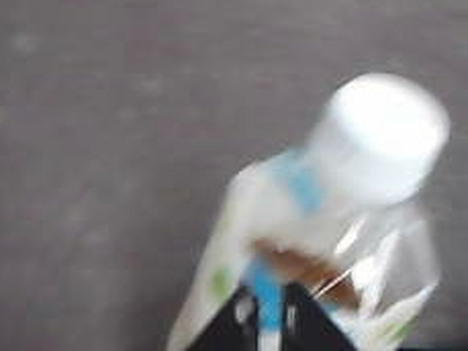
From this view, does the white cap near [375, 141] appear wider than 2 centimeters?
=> Yes
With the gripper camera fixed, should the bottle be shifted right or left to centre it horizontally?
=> Left
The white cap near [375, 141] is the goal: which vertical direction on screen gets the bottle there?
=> Up
